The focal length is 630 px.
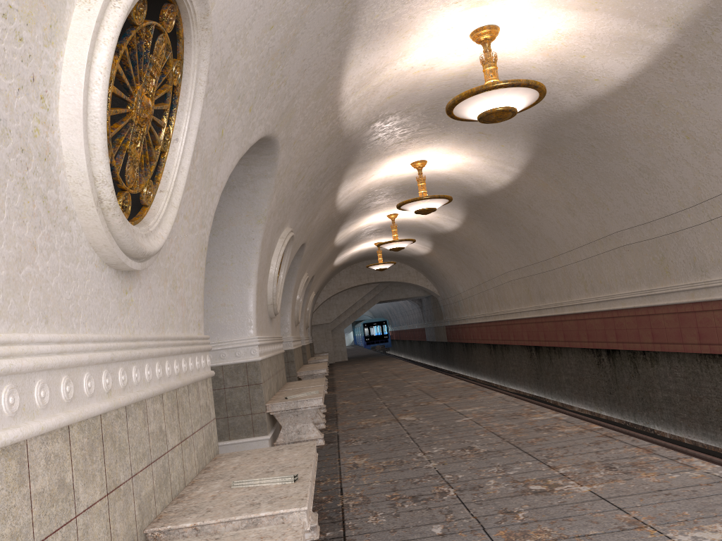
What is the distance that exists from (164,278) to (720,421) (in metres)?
7.89

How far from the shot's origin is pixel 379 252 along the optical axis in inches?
814

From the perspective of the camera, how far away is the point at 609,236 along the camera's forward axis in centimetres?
1005

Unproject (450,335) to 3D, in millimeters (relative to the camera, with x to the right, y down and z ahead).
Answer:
(3626, 2651, 25418)

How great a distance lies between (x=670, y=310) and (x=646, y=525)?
6.49 meters

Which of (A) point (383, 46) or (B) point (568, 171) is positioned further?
(B) point (568, 171)

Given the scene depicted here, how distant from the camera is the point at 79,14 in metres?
1.80

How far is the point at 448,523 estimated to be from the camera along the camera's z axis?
3520mm

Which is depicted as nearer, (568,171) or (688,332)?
(688,332)

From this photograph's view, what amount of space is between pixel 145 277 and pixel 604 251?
362 inches

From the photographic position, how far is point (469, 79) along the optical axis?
764 centimetres

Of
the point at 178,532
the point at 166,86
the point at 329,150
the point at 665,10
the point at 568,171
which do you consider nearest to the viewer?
the point at 178,532

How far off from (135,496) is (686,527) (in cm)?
253

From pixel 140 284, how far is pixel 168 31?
1028 mm

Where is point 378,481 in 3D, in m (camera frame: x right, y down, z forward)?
(0.14, 1.59, 4.71)

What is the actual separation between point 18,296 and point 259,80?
283 cm

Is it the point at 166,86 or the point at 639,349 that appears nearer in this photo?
the point at 166,86

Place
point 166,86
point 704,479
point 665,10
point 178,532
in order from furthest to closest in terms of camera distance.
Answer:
point 665,10 → point 704,479 → point 166,86 → point 178,532

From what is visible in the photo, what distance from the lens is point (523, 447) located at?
5.25 metres

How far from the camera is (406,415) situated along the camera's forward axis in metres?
8.00

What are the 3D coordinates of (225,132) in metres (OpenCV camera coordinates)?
(-0.84, -0.85, 3.87)

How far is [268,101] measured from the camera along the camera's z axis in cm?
451

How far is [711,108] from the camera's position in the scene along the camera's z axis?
648 centimetres
